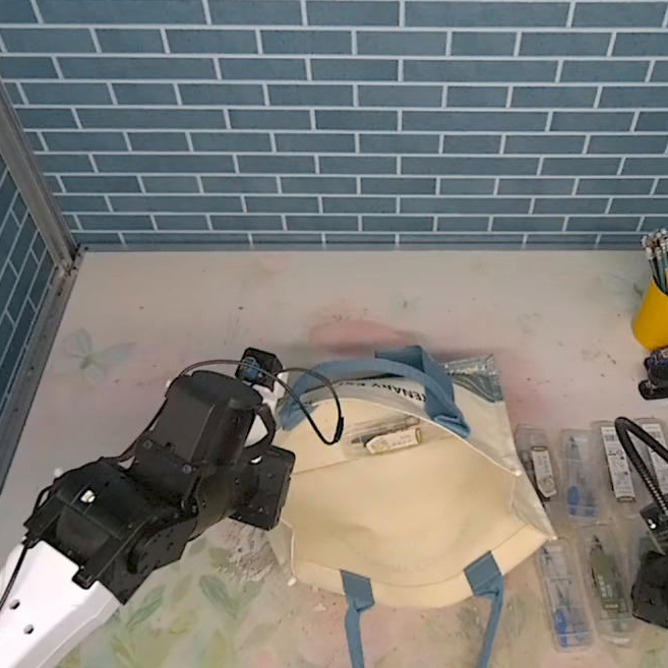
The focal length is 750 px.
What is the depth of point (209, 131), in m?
1.11
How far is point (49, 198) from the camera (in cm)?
118.3
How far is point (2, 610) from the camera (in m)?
0.45
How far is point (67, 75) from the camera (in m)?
1.04
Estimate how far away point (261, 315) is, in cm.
116.6
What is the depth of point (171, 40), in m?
1.00
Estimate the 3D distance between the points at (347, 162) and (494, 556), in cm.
62.3
